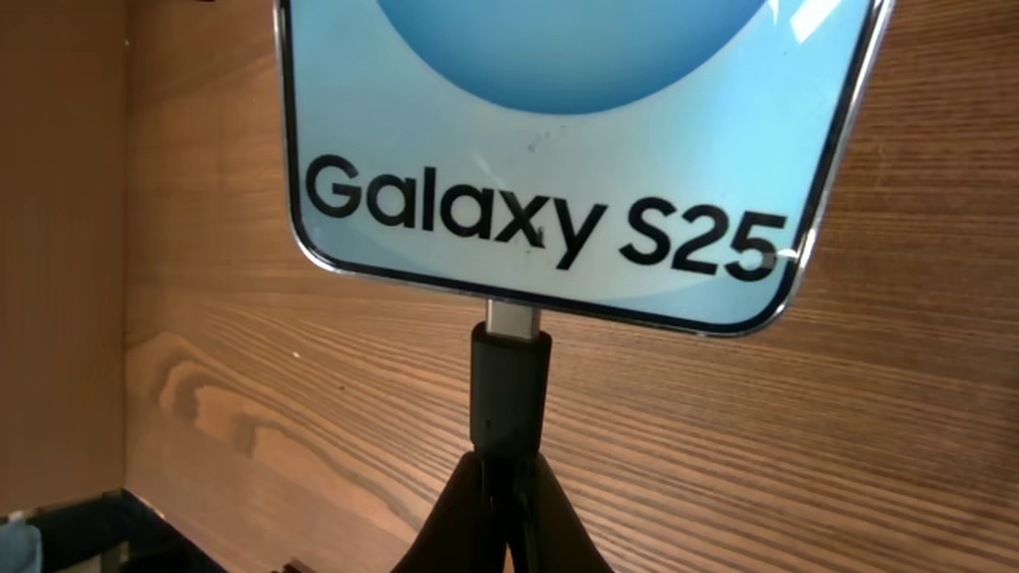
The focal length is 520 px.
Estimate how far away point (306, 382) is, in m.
0.457
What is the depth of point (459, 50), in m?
0.062
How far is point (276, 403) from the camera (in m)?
0.484
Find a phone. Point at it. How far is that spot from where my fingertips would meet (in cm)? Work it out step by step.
Where the fingertips would meet: at (503, 474), depth ≈ 9.5 cm
Phone: at (564, 153), depth ≈ 6.3 cm
Ahead = object depth − fingertip depth = 6.3 − 9.5 = -3.2 cm
Right of the fingertips ≈ 0.8 cm
Down from the fingertips ≈ -5.1 cm
Straight-line distance = √(ahead² + right² + down²) = √((-3.2)² + 0.8² + (-5.1)²) = 6.1 cm
